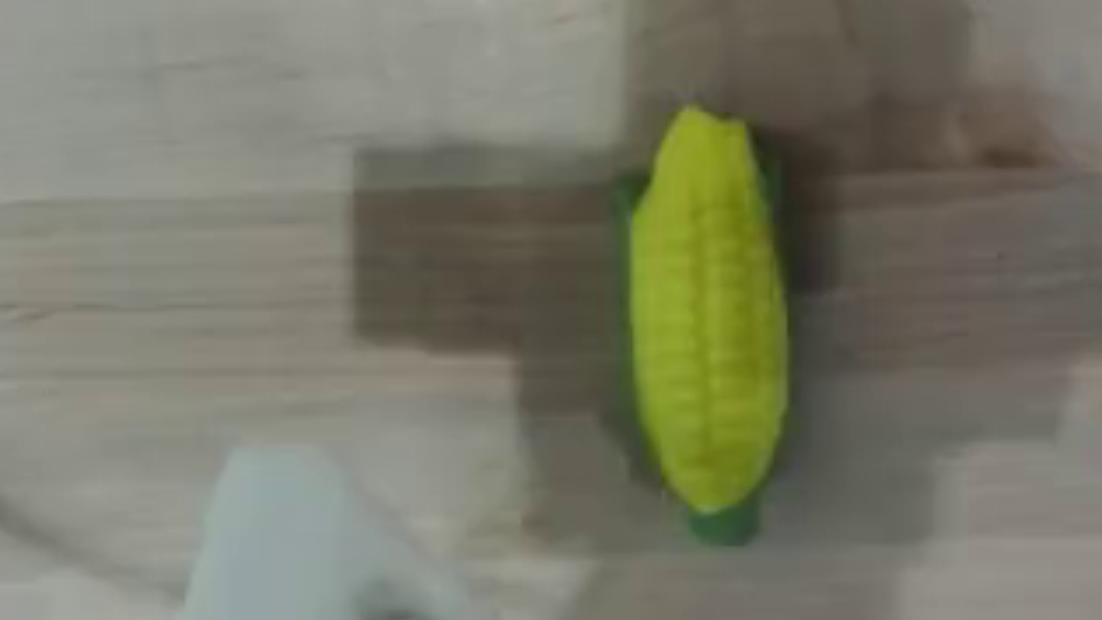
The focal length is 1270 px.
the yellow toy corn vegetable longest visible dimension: 93 millimetres
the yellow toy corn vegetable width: 32 millimetres
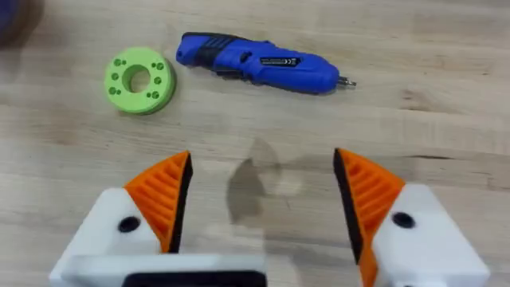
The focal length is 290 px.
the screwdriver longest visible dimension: 217 millimetres
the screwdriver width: 50 millimetres
